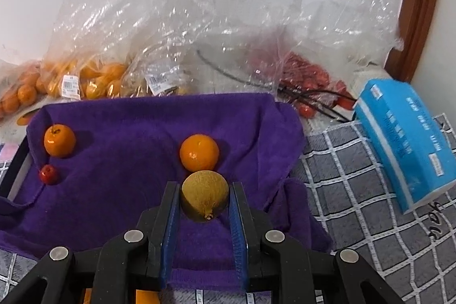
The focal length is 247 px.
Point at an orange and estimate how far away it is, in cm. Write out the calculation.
Pixel: (199, 152)
Endpoints: (178, 155), (219, 149)
Span in pixels = √((219 − 178)² + (155 − 149)²) = 41 px
Actual span ≈ 4.2 cm
Distance from the camera = focal length × actual span ÷ span in pixels = 247 × 4.2 ÷ 41 = 25.3 cm
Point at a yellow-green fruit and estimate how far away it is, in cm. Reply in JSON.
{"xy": [205, 199], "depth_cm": 10.8}
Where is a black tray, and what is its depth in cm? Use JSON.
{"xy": [16, 171], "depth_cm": 24.6}
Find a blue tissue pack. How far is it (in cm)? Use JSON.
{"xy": [408, 143], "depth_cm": 18.7}
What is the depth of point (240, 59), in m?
0.290
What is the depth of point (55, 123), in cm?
30.9
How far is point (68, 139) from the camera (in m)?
0.272
